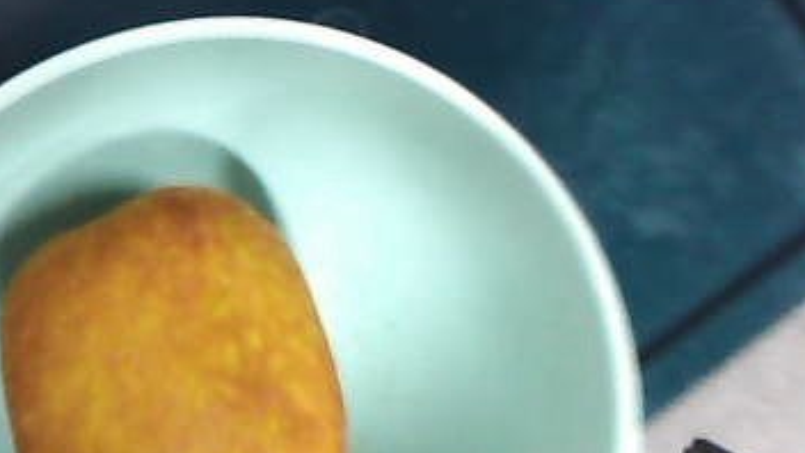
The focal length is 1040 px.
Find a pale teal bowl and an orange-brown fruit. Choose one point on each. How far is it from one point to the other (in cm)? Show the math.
Pale teal bowl: pixel (469, 202), depth ≈ 17.8 cm
Orange-brown fruit: pixel (174, 396), depth ≈ 16.1 cm
Gap across the image ≈ 5.7 cm
Depth gap = 17.8 − 16.1 = 1.7 cm
Straight-line distance = √(gap across the image² + depth gap²) = √(5.7² + 1.7²) = 5.9 cm
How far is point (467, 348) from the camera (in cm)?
19.2
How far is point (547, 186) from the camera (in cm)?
16.0
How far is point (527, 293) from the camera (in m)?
0.172
